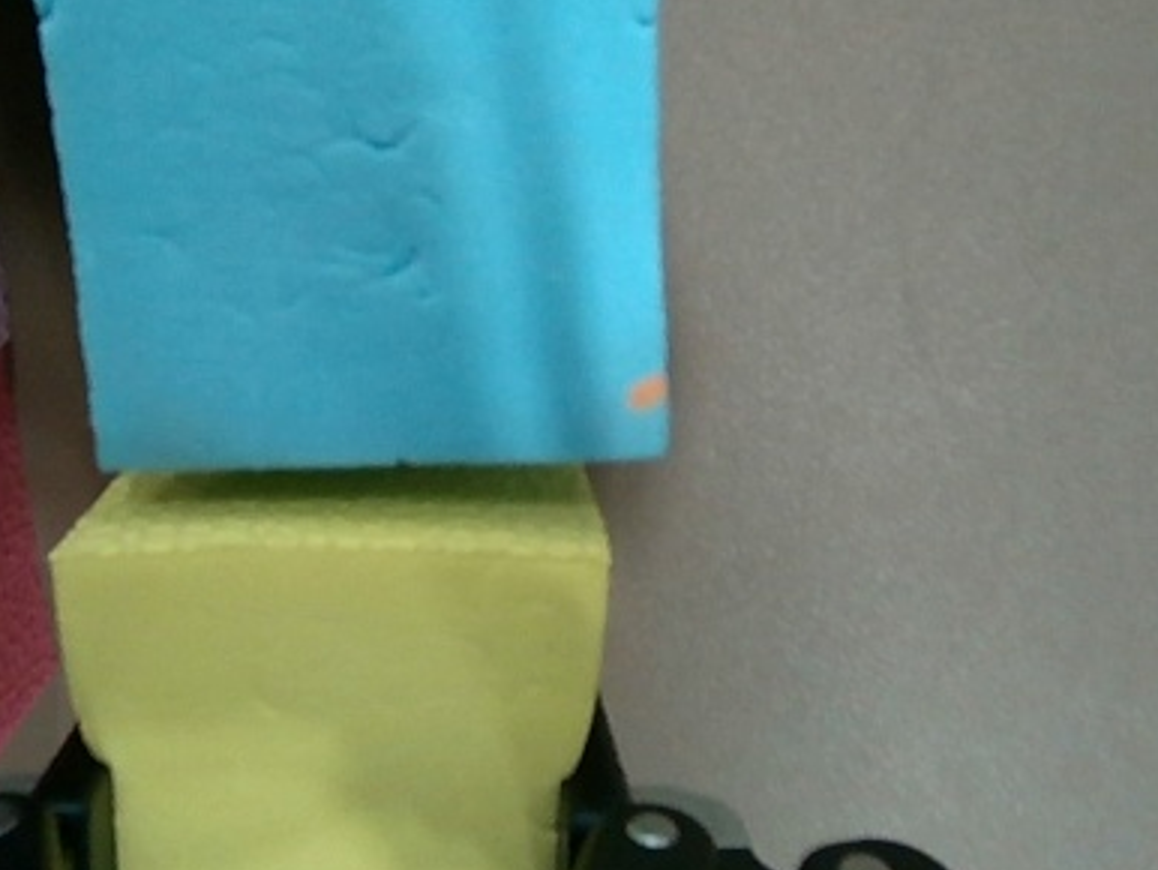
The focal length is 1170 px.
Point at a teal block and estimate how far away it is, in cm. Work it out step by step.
Location: (349, 163)
Edges: (62, 181), (658, 157)
Apparent span = √((658 − 62)² + (181 − 157)²) = 596 px
Actual span ≈ 6.0 cm
Depth = focal length × actual span / apparent span = 1170 × 6.0 / 596 = 11.8 cm
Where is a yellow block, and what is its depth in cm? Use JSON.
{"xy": [331, 718], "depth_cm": 12.5}
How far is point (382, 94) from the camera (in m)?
0.114
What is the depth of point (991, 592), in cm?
17.6
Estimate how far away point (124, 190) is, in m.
0.118
